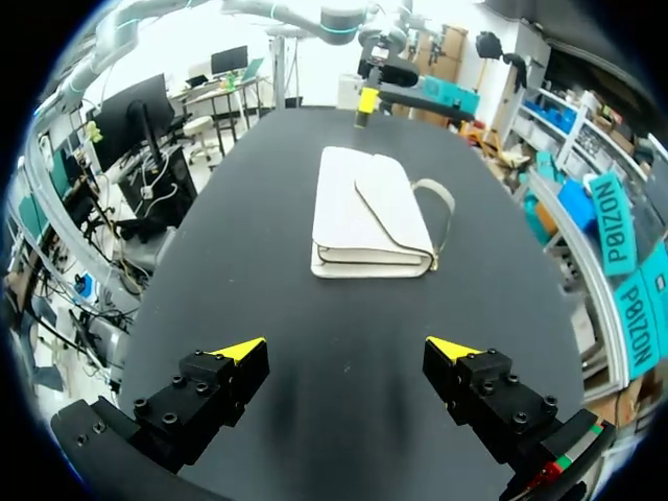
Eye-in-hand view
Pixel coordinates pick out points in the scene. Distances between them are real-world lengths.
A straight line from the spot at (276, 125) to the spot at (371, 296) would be 55.6 cm long.
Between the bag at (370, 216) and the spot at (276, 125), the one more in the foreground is the bag at (370, 216).
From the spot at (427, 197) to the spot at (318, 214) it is 23.1 cm.
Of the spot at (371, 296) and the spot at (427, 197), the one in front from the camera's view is the spot at (371, 296).
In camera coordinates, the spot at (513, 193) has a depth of 177.8 cm.
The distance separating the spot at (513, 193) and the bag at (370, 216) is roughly 241.3 cm.
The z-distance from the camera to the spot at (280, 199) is 32.4 cm.
